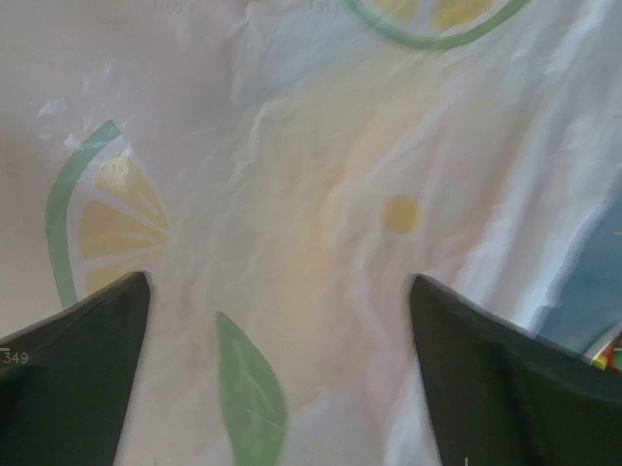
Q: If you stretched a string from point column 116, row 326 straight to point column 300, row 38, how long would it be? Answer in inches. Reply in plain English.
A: The straight-line distance between point column 116, row 326 and point column 300, row 38 is 6.6 inches.
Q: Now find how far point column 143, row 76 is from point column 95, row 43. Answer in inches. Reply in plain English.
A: Point column 95, row 43 and point column 143, row 76 are 0.9 inches apart.
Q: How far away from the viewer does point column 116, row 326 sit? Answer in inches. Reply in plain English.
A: From the viewpoint of this photo, point column 116, row 326 is 4.6 inches away.
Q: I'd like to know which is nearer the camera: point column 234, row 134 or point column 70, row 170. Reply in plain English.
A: Between point column 234, row 134 and point column 70, row 170, the one closer to the camera is point column 70, row 170.
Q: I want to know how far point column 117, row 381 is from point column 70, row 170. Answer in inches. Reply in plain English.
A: The straight-line distance between point column 117, row 381 and point column 70, row 170 is 4.7 inches.
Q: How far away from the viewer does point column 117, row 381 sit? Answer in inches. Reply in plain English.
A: From where the picture was taken, point column 117, row 381 is about 4.7 inches away.
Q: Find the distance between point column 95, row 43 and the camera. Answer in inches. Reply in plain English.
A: Point column 95, row 43 is at a depth of 7.4 inches.
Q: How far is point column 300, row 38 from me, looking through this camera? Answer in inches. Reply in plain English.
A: The camera sees point column 300, row 38 at a depth of 9.2 inches.
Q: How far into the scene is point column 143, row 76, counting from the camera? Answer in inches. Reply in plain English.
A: Point column 143, row 76 has a depth from the camera of 8.1 inches.
